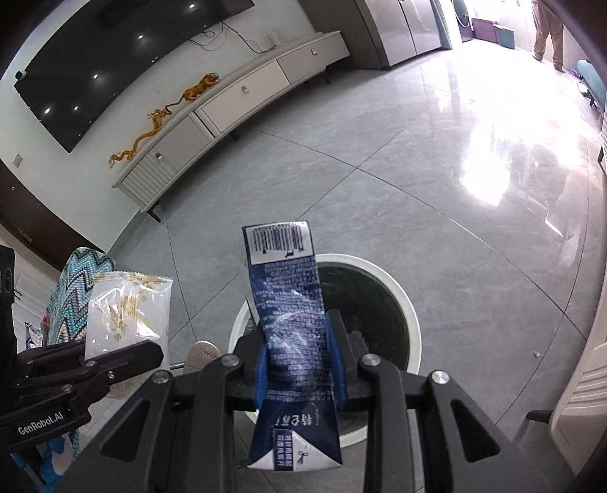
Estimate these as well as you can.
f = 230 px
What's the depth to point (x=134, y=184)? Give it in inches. Looks like 41.4 inches.
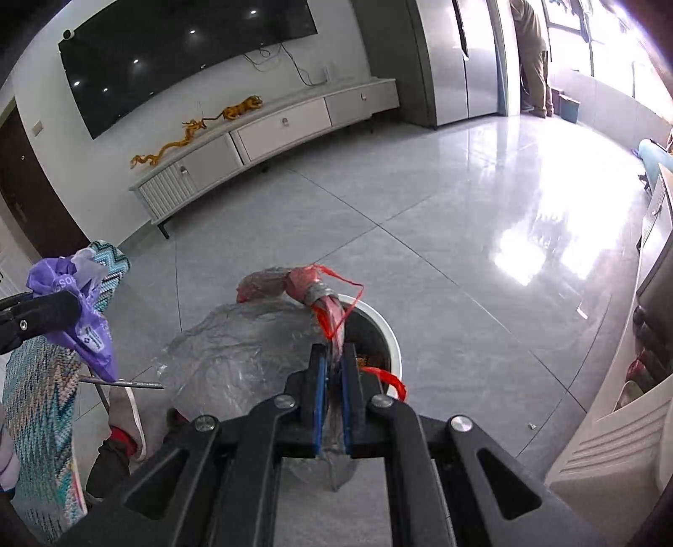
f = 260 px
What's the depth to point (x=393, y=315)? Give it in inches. Looks like 25.4 inches.
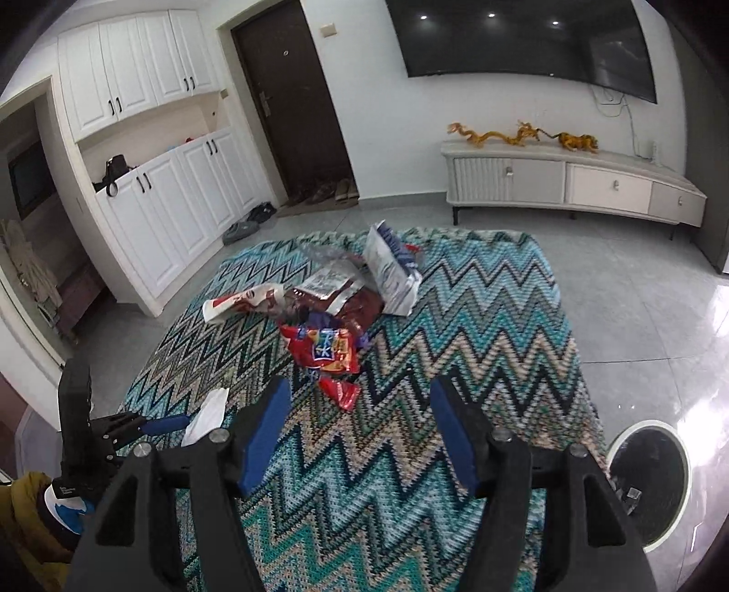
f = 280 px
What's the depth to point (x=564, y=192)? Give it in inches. Looks like 41.0 inches.
